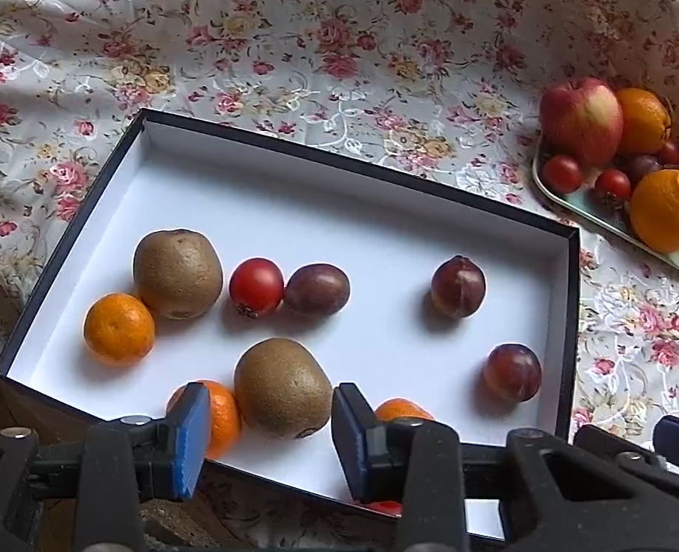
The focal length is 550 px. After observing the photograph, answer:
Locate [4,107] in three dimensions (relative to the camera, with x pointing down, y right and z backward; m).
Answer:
(-0.124, -0.240, -0.332)

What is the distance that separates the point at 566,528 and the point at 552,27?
49.9 centimetres

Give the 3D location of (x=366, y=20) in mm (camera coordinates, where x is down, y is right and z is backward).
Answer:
(-221, 28, -442)

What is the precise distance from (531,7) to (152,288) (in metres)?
0.407

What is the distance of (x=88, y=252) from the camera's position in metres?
0.337

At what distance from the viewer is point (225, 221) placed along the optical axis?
36.8 centimetres

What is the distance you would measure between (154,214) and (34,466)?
0.302 metres

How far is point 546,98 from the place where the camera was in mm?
426

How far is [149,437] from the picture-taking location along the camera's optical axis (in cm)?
10.3

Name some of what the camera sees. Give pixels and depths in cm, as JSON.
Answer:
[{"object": "white box", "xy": [340, 200], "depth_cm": 38.6}, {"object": "mandarin", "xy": [120, 327], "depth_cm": 28.8}, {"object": "tomato", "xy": [256, 287], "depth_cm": 31.9}, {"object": "floral-clothed tabletop", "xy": [267, 9], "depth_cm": 42.4}, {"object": "kiwi", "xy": [283, 388], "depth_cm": 27.7}, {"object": "plum", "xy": [316, 288], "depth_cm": 32.2}]

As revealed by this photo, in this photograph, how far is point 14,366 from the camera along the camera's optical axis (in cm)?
27.6

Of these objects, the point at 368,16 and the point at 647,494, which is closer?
the point at 647,494

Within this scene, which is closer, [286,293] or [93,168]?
[286,293]

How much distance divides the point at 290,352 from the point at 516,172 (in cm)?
26.4

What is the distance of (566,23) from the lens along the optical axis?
17.49 inches

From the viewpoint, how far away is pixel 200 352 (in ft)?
1.052

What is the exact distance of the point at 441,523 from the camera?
0.069 m

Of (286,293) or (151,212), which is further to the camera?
(151,212)
